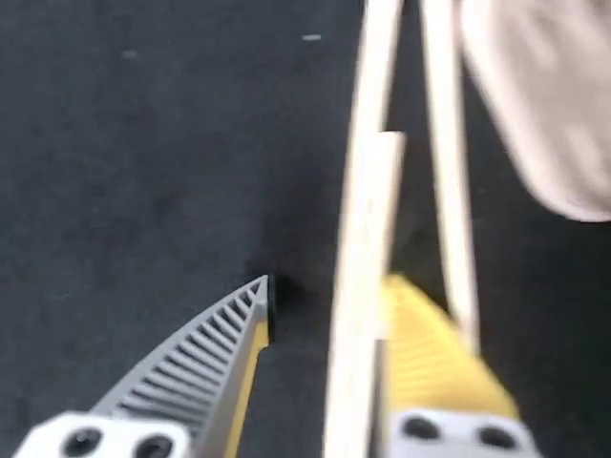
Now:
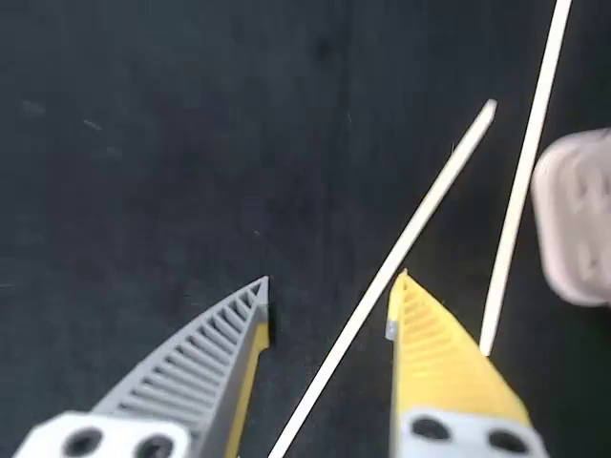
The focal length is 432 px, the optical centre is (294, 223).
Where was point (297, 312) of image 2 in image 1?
hidden
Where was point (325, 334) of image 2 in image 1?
hidden
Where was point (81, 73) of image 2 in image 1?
out of view
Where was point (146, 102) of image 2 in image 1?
out of view
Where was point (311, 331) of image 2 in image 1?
hidden
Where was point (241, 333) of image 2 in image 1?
on the gripper
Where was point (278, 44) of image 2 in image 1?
out of view
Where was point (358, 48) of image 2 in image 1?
out of view
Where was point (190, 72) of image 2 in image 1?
out of view
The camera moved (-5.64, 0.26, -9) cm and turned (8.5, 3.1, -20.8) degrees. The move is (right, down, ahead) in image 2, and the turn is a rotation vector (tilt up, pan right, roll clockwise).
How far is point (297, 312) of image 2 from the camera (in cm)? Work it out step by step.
Same point in image 1: hidden, so can't triangulate
Depth by eye ≈ 20.6 cm
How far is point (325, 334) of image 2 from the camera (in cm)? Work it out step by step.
Same point in image 1: hidden, so can't triangulate
Depth by eye ≈ 20.4 cm
